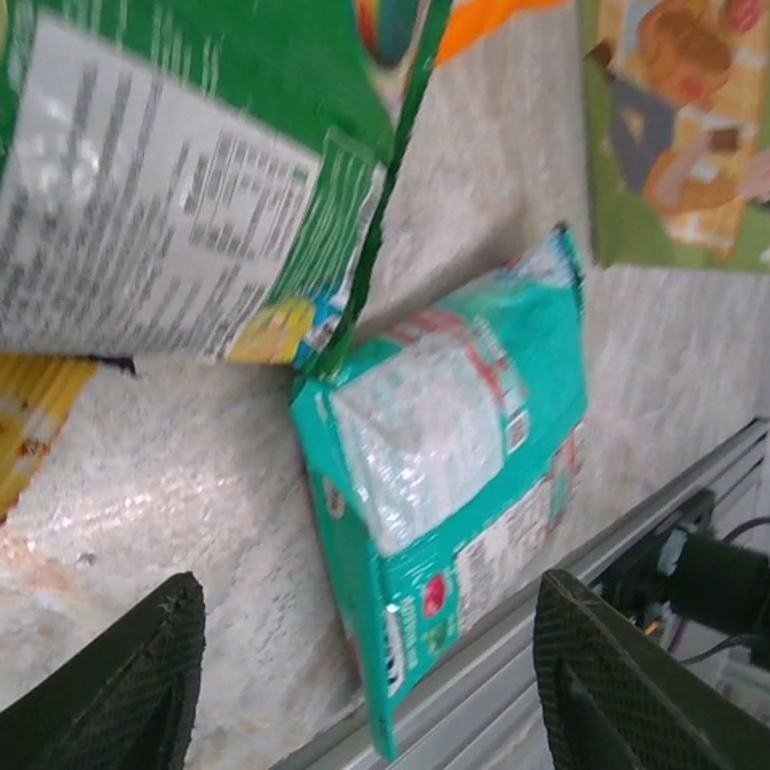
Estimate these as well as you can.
Query: If only the left half of the picture were blacked out, would the green packet at pixel (100, 177) be mostly blacked out too?
Result: yes
Query: Which word, left or right, makes 'the green packet at pixel (100, 177) is not to the ___ of the gripper' true from the camera's view?
Result: right
